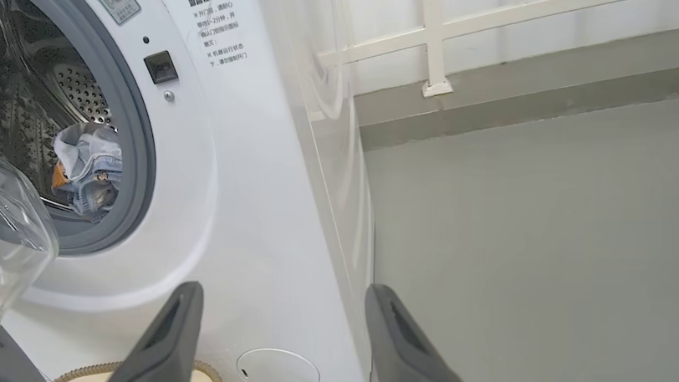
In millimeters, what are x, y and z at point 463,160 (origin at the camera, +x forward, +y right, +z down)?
(906, 256, -61)

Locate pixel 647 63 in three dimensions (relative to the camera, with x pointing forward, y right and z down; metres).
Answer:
(0.961, 0.641, -0.265)

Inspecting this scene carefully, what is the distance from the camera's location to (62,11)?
0.28 meters

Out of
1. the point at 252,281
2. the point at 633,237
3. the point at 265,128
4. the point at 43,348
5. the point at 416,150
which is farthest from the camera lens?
the point at 416,150

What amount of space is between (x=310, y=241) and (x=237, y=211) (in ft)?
0.23

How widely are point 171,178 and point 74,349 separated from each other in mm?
325

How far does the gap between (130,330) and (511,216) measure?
0.61 m

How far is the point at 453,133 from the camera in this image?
99.9 cm

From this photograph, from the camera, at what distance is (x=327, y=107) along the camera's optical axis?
428 millimetres

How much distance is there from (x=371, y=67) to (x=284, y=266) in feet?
2.63

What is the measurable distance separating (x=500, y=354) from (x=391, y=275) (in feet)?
0.66

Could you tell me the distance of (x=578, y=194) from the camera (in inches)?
29.04

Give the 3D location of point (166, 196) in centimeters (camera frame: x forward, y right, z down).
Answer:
(36.4, -16.1, 0.5)

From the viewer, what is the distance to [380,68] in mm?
1068

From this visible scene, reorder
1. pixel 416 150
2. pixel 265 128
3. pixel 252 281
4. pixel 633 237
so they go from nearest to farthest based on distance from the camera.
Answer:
pixel 265 128, pixel 252 281, pixel 633 237, pixel 416 150

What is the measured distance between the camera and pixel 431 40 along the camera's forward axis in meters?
0.99

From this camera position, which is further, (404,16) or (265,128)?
(404,16)

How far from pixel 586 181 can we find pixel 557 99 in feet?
0.89

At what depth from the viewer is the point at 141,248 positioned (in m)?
0.40

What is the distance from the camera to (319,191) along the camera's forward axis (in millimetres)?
346

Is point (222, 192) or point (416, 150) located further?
point (416, 150)

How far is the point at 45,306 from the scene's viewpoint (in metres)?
0.43

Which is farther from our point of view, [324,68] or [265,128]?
[324,68]
